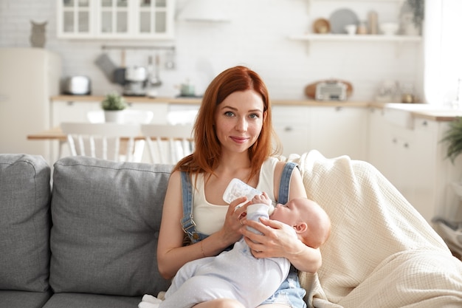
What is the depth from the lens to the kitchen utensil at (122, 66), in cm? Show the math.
Edge pixels: (124, 49), (120, 81)
True size parallel to the image plane ~ 35.9 cm
Size in the image = sqrt((124 - 120)**2 + (81 - 49)**2) = 32 px
Focal length ~ 610 px
Depth = focal length * true size / size in the image = 610 * 35.9 / 32 = 684.3 cm
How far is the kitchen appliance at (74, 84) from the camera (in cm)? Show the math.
Edge pixels: (61, 85), (91, 85)
True size parallel to the image plane ~ 31.6 cm
Size in the image = 91 - 61 = 30 px
Depth = focal length * true size / size in the image = 610 * 31.6 / 30 = 642.5 cm
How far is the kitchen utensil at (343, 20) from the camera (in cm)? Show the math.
Edge pixels: (329, 21), (359, 21)
True size parallel to the image plane ~ 32.6 cm
Size in the image = 359 - 329 = 30 px
Depth = focal length * true size / size in the image = 610 * 32.6 / 30 = 662.9 cm
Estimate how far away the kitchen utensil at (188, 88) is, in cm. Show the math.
Edge pixels: (188, 79), (188, 97)
True size parallel to the image plane ~ 18.8 cm
Size in the image = 97 - 79 = 18 px
Depth = focal length * true size / size in the image = 610 * 18.8 / 18 = 637.1 cm
